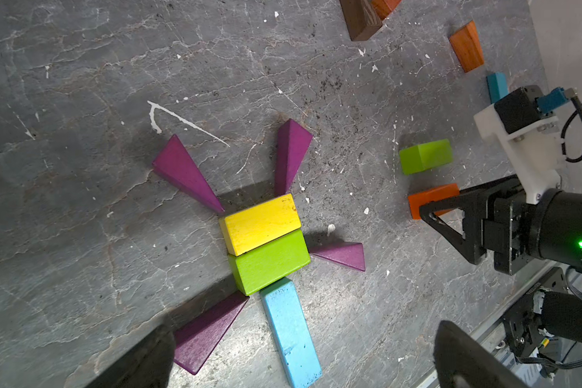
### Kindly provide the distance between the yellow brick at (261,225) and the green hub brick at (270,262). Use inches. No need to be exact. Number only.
1

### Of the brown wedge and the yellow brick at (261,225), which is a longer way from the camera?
brown wedge

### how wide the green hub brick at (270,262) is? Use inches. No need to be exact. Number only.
1

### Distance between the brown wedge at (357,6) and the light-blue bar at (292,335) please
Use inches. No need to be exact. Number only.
13

